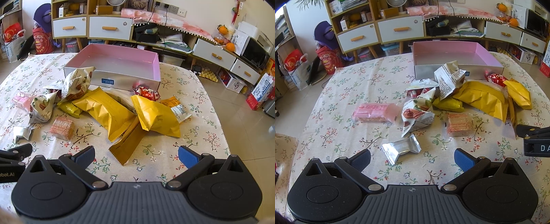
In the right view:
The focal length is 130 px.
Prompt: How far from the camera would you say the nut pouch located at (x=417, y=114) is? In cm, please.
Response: 20.4 centimetres.

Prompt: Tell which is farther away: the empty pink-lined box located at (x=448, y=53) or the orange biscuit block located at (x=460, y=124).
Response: The empty pink-lined box.

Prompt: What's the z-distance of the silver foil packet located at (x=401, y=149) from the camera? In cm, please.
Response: 19.8 centimetres.

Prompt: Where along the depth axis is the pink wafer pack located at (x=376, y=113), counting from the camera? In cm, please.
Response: 24.4 centimetres.

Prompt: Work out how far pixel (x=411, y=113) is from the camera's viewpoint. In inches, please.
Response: 8.3 inches.

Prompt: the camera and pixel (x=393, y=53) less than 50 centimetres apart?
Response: No.

